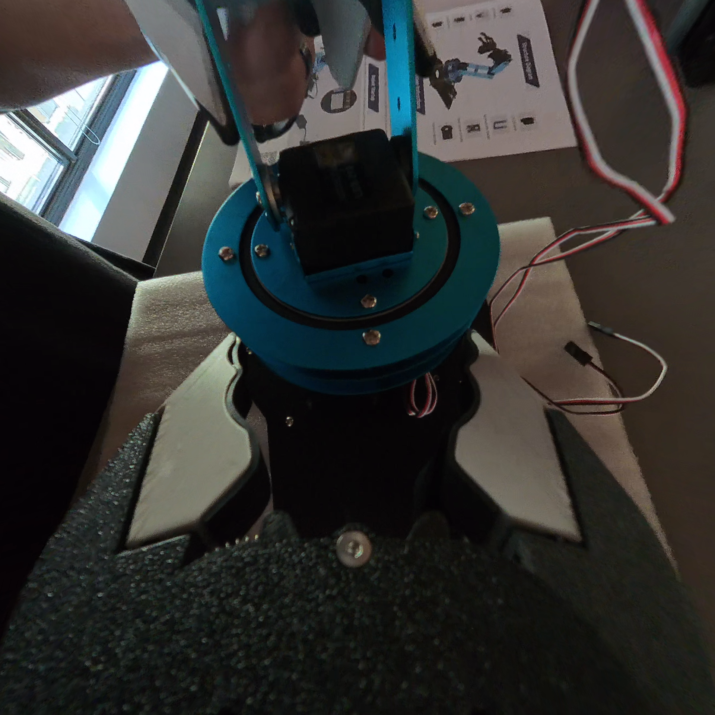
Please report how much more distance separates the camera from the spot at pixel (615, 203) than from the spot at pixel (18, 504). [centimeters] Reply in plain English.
Close to 3.5 centimetres.
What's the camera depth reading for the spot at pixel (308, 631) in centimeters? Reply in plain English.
Close to 4.3 centimetres.
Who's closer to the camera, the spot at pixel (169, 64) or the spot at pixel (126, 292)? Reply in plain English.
Looks like the spot at pixel (169, 64).
